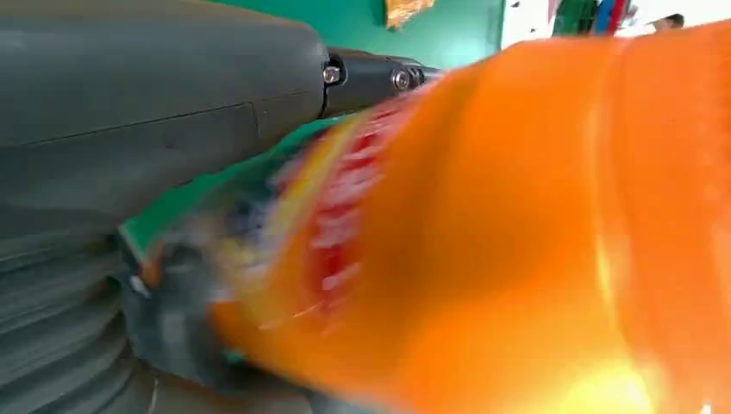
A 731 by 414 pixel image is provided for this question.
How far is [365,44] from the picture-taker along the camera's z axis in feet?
1.34

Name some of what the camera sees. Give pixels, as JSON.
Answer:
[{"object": "bottle", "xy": [518, 242]}]
